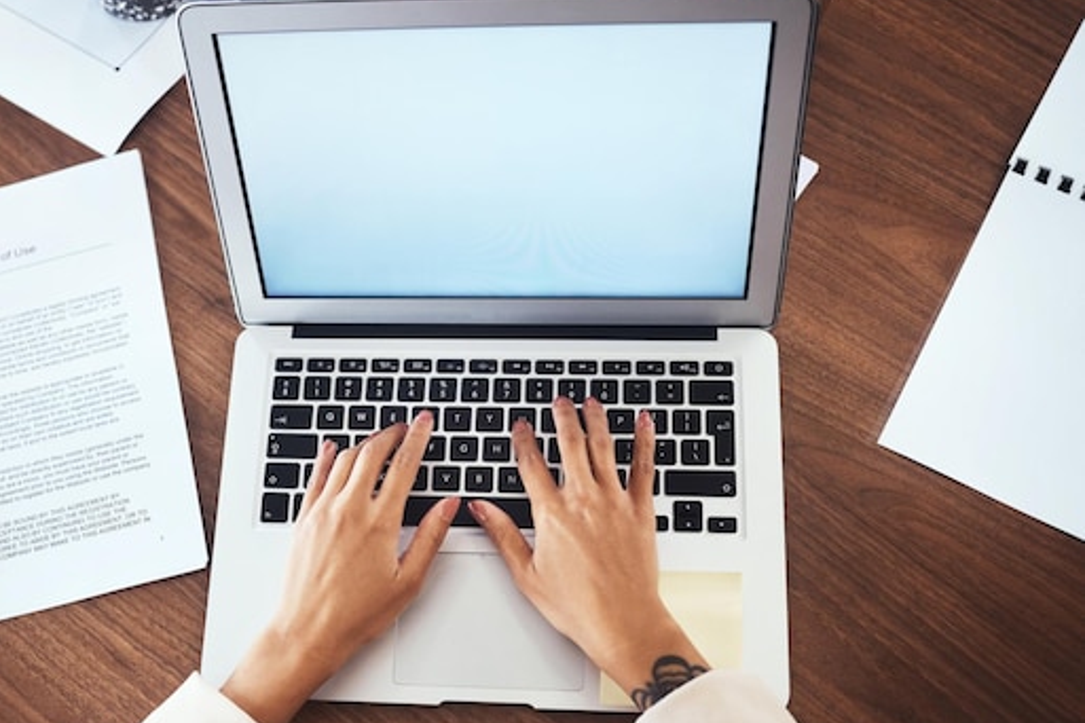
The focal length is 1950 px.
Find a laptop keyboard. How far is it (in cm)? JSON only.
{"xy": [493, 417], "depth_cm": 115.9}
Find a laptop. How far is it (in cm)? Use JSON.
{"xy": [508, 290], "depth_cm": 116.0}
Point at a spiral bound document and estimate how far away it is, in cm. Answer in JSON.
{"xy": [13, 406], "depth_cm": 120.3}
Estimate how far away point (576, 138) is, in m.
1.076
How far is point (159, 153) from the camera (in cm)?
126.6
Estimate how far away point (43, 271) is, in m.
1.239
